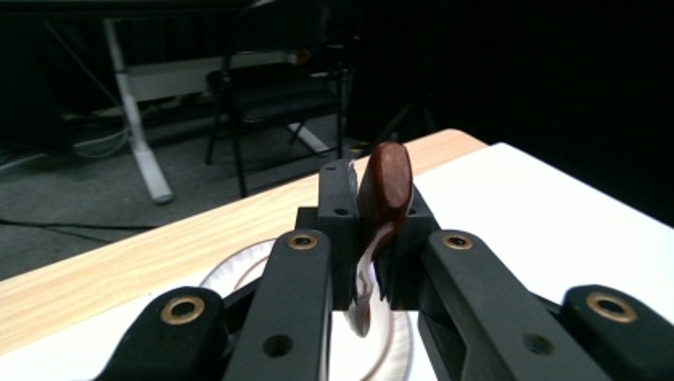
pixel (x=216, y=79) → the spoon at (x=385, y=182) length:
1.30 metres
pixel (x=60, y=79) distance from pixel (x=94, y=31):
0.27 metres
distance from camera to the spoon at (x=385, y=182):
0.08 metres
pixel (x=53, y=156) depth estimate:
1.51 metres
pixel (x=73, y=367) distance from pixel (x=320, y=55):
1.77 metres
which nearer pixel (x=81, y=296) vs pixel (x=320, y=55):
pixel (x=81, y=296)
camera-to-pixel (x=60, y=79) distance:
1.49 metres
